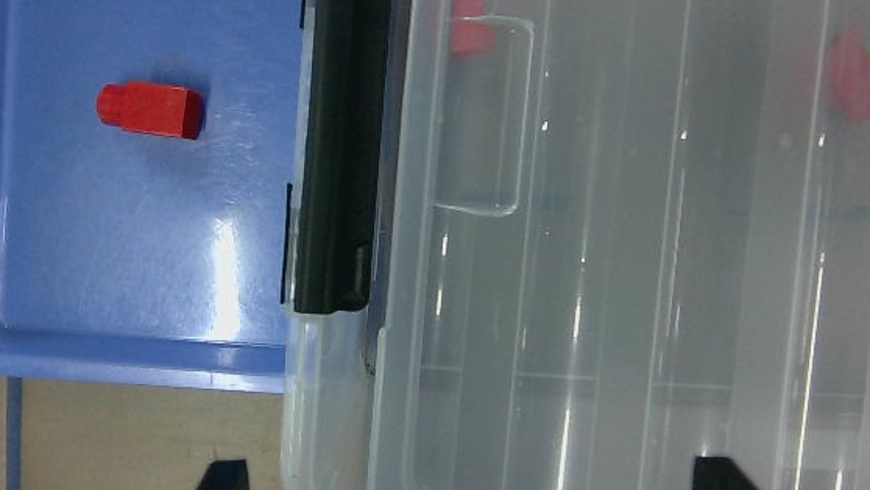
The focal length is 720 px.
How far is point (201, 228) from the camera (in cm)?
48.0
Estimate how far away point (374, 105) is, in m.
0.314
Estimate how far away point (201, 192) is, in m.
0.479
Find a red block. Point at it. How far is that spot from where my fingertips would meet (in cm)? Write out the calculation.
Where the fingertips would meet: pixel (474, 465), depth ≈ 16.0 cm
Red block: pixel (139, 108), depth ≈ 44.5 cm
Forward = object depth - fingertip depth = 44.5 - 16.0 = 28.5 cm
Right of the fingertips ≈ -18.6 cm
Down from the fingertips ≈ -11.6 cm
Total distance = sqrt(forward^2 + right^2 + down^2) = sqrt(28.5^2 + (-18.6)^2 + (-11.6)^2) = 36.0 cm
